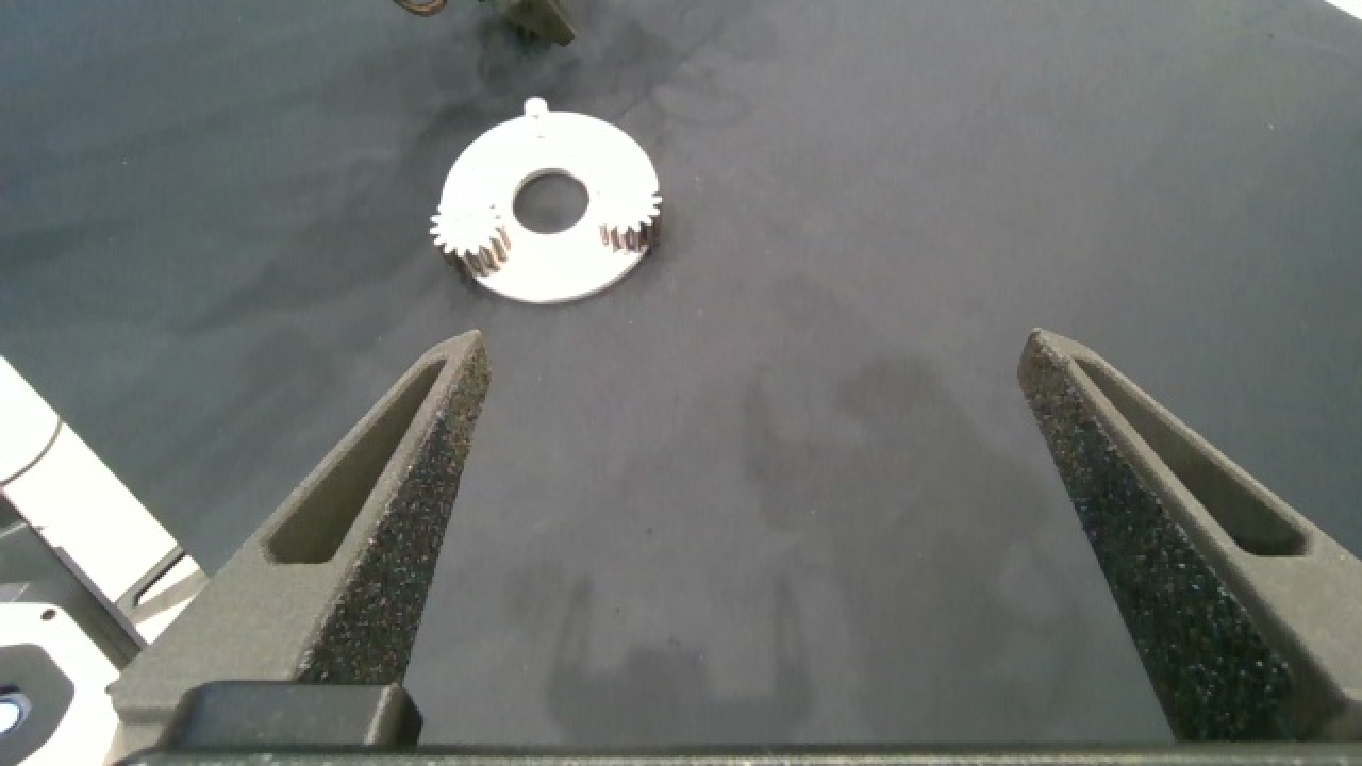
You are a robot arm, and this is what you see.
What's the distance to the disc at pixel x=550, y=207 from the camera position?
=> About 44.6 centimetres.
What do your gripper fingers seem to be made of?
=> Rigid plastic, with speckled, rough-looking inner faces
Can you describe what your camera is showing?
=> Your two open gripper fingers reach over a dark grey surface, where a white ring-shaped plate carrying small gears lies ahead, with part of some white and grey equipment visible at the left edge.
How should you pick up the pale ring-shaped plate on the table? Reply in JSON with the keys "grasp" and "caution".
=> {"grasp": "Place one finger in the central hole and the other outside the rim, then close gently on a clear part of the ring", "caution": "Avoid squeezing or knocking the small toothed parts mounted on it"}
